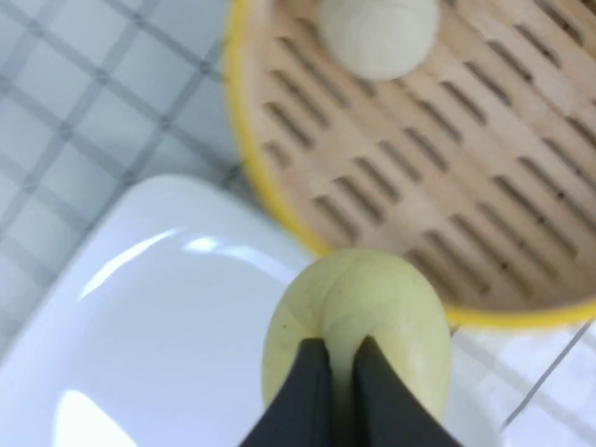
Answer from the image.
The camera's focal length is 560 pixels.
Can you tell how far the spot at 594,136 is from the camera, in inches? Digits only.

9.8

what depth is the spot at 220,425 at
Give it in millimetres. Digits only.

316

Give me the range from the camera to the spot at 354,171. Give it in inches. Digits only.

10.7

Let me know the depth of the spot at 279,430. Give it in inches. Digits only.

3.1

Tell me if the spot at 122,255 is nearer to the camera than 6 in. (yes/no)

No.

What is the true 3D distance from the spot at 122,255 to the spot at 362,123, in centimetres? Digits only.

15.7

